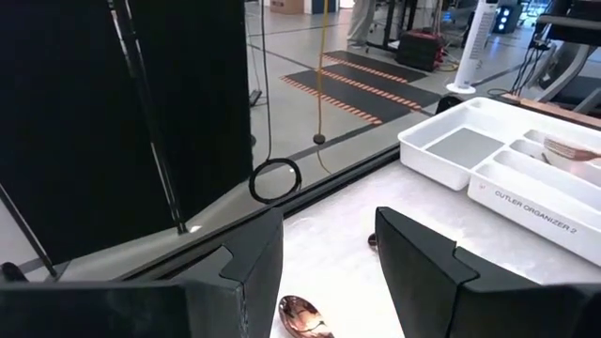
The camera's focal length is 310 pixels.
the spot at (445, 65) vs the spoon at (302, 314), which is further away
The spot at (445, 65) is further away.

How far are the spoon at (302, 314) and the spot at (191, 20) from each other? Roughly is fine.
Straight line: 122 centimeters.

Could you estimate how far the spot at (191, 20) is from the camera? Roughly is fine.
The spot at (191, 20) sits about 116 centimeters away.

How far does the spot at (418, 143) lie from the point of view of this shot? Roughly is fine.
It's about 52 centimeters away.

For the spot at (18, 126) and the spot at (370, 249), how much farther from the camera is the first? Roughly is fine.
Estimated 63 centimeters.

